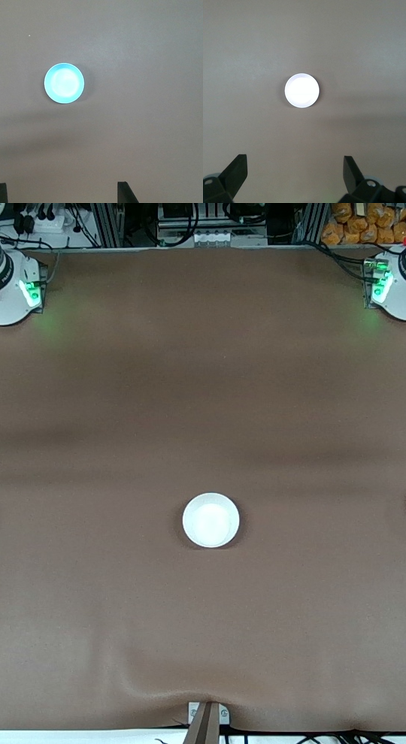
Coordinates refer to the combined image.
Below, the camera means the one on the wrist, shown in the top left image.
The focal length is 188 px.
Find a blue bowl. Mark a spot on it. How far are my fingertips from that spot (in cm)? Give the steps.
Where the fingertips would meet: pixel (62, 185), depth ≈ 16.4 cm
Blue bowl: pixel (64, 83), depth ≈ 60.0 cm
Ahead = object depth − fingertip depth = 60.0 − 16.4 = 43.6 cm
Right of the fingertips ≈ -2.3 cm
Down from the fingertips ≈ -16.7 cm
Distance = √(ahead² + right² + down²) = √(43.6² + (-2.3)² + (-16.7)²) = 46.7 cm
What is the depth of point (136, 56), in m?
0.587
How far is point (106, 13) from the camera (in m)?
0.564
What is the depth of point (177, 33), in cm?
57.0
